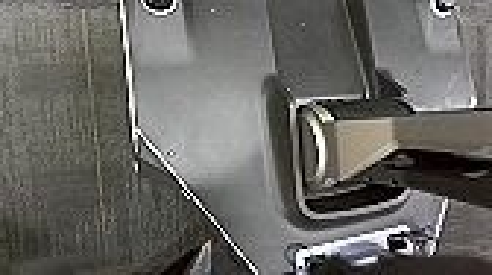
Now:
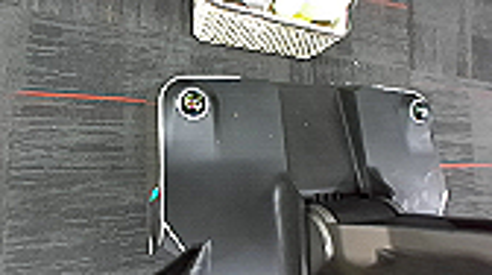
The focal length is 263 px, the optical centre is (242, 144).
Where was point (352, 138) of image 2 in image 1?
[359, 42]
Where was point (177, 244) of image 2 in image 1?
[152, 150]
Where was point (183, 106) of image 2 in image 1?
[147, 1]
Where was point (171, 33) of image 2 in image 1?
out of view
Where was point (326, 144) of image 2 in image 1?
[326, 47]
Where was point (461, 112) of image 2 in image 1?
out of view
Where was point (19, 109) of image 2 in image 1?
out of view
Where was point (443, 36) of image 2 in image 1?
out of view
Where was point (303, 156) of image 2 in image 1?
[298, 60]
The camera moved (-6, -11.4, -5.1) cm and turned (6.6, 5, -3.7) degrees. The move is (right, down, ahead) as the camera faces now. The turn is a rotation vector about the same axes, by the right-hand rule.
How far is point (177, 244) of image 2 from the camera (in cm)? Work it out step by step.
Same point in image 1: (152, 150)
Lens distortion: small
Corrected for the turn = (152, 150) rotated by (-6.6, -5, 3.7) degrees = (123, 174)
Disparity in y = 174 - 244 = -70 px
Pixels from centre = 174 - 144 = 30 px
Depth = (focal length * move down - pixels from centre * move ahead) / disparity = (263 * (-11.4) - 30 * (-5.1)) / (-70) = (-2998.2 - (-153)) / (-70) = -2845.2 / (-70) = 40.6 cm
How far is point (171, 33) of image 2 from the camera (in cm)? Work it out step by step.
Same point in image 1: out of view, so can't triangulate
Depth by eye ≈ 71.7 cm
